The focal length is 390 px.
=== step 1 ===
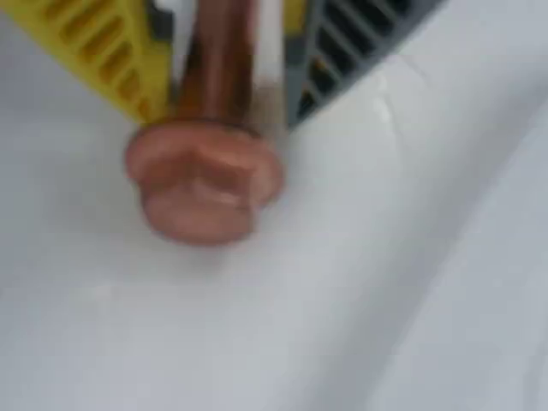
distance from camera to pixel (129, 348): 13 cm
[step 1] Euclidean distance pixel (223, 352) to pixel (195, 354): 1 cm
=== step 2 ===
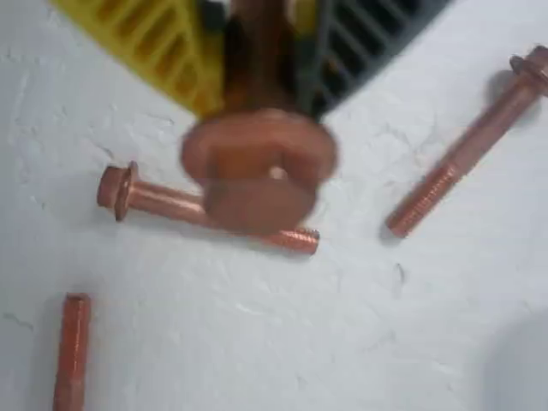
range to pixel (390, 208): 26 cm
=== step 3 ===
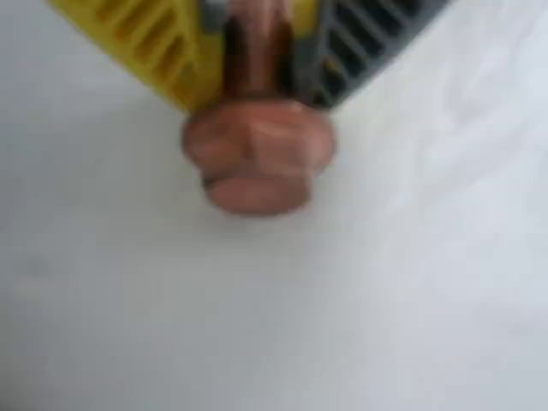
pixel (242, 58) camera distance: 8 cm
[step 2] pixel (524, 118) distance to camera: 27 cm
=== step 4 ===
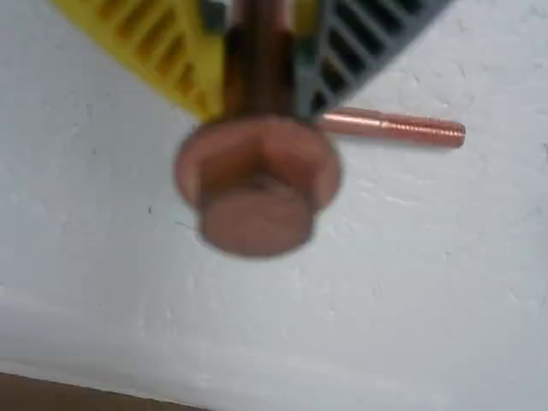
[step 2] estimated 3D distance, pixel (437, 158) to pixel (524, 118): 7 cm
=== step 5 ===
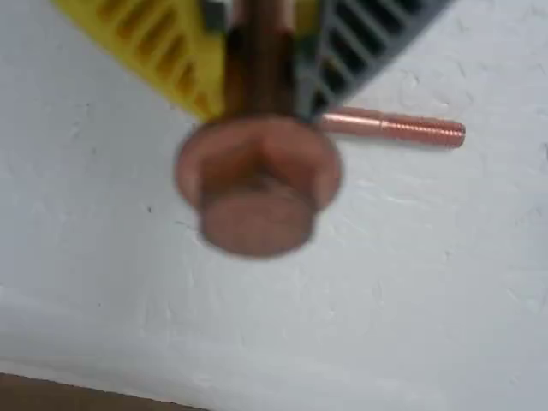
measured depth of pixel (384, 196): 19 cm
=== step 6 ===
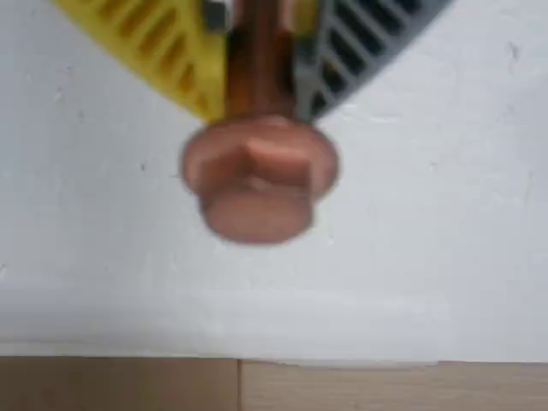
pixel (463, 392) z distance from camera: 23 cm
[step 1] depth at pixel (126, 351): 14 cm
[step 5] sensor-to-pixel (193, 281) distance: 19 cm
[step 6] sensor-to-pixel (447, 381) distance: 23 cm
